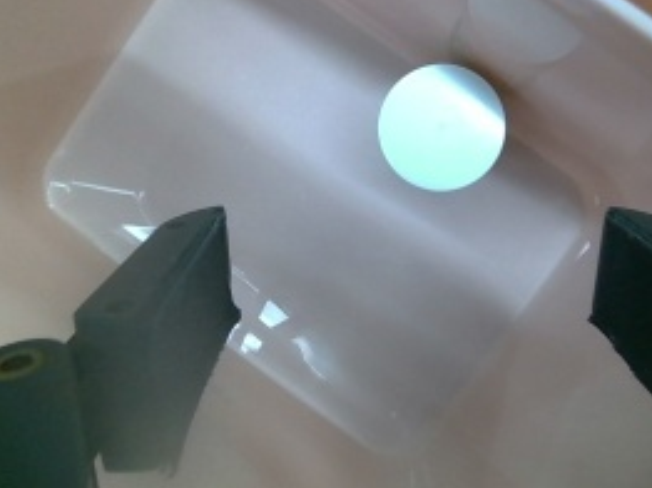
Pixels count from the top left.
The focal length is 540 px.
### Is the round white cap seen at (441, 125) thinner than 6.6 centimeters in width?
Yes

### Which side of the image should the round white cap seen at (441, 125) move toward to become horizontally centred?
Left

